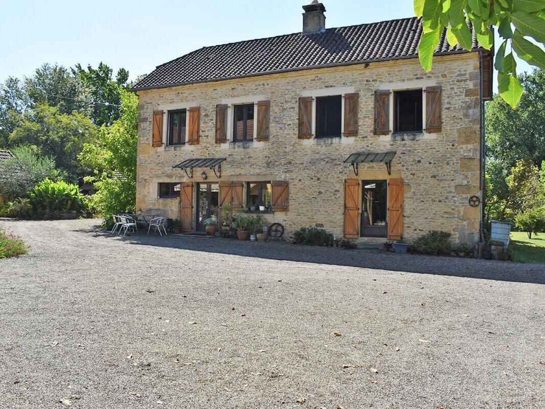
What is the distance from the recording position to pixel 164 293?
6.12 metres

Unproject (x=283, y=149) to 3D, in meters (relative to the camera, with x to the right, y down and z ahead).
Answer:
(0.36, -1.78, 14.10)

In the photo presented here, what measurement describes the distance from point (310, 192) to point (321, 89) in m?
3.29

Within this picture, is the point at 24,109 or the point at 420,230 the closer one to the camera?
the point at 420,230

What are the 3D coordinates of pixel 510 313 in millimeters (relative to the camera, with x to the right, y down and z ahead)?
(3013, 1375, 5508)

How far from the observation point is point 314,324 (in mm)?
4773

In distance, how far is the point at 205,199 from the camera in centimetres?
1559

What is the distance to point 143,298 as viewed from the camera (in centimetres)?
575

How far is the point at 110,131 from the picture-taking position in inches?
713

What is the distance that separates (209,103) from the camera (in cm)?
1532

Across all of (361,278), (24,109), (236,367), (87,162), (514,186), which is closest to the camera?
(236,367)

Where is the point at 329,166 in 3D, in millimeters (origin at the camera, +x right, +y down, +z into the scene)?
(1761, -1161, 13438)

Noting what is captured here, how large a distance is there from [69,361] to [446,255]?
10433 mm

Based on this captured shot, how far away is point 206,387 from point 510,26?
284 centimetres

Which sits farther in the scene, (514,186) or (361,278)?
(514,186)

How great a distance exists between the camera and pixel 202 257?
1016 cm

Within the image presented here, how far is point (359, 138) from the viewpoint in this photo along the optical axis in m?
13.1

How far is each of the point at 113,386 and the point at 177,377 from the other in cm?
46

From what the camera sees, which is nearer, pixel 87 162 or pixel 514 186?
pixel 514 186

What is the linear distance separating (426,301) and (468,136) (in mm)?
7453

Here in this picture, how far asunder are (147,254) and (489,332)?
26.0ft

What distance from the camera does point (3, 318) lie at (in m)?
4.68

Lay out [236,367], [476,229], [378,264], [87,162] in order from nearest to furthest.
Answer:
[236,367], [378,264], [476,229], [87,162]
